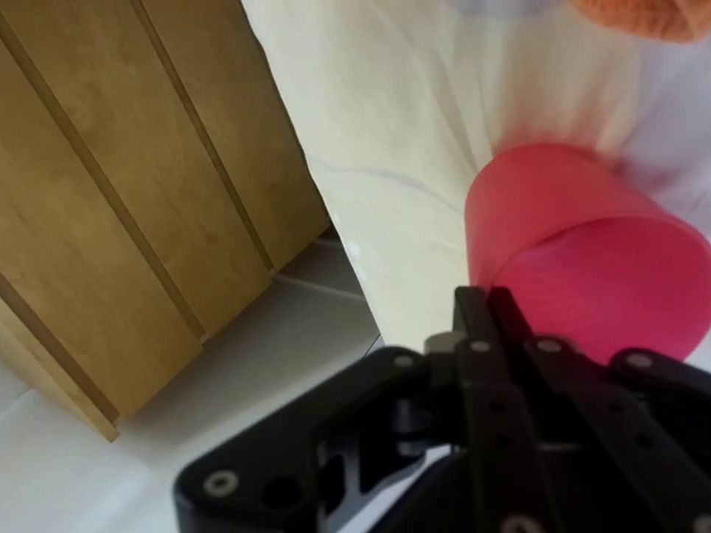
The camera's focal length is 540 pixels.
Determine whether the spot at (204, 255) is positioned at a distance of less than 600 mm from the camera. (Y/N)
Answer:
N
Determine whether the cup @ (541, 192) is positioned at a distance of less than 80 mm from the camera. (Y/N)
Answer:
N
Determine whether the spot at (321, 209) is positioned at a distance of less than 1000 mm from the camera. (Y/N)
Answer:
N
